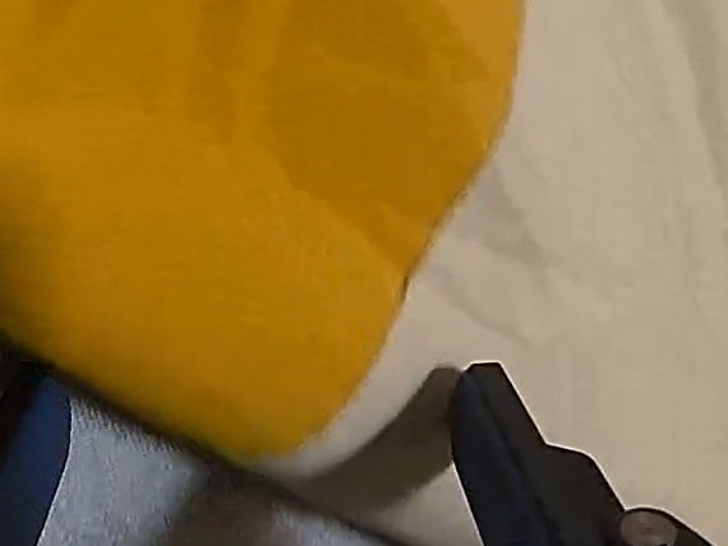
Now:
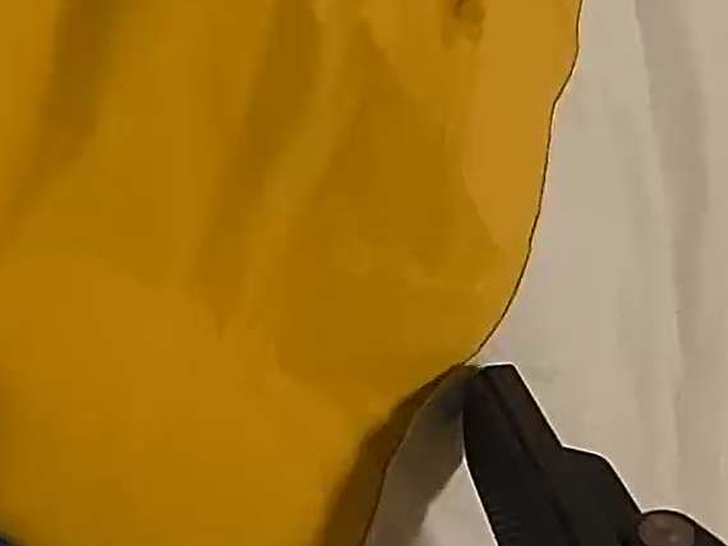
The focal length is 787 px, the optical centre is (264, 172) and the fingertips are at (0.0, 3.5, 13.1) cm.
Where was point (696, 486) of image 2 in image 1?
out of view
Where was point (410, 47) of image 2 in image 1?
out of view
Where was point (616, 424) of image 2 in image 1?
[656, 268]
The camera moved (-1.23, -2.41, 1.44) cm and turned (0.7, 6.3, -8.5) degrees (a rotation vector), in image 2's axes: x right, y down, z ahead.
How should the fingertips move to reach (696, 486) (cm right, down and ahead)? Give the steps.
Same point in image 1: out of view, so can't triangulate
Depth by eye ≈ 21.5 cm
Right of the camera ≈ 14.2 cm
Down from the camera ≈ 10.3 cm
From the fingertips = (right, down, depth) - fingertips = (14.2, 10.3, 21.5) - (0.0, 3.5, 13.1) = (14.2, 6.8, 8.4) cm
Would closing now pinch that exact spot? no
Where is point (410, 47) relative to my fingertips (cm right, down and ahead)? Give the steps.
Same point in image 1: out of view, so can't triangulate
Depth by eye ≈ 12.3 cm
Right of the camera = (x - centre x) × depth / focal length = (410 - 264) × 12.3 / 787 = 2.3 cm
Down from the camera = (y - centre y) × depth / focal length = (47 - 172) × 12.3 / 787 = -2.0 cm
From the fingertips = (right, down, depth) - fingertips = (2.3, -2.0, 12.3) - (0.0, 3.5, 13.1) = (2.3, -5.5, -0.8) cm
Would closing now pinch that exact spot? no
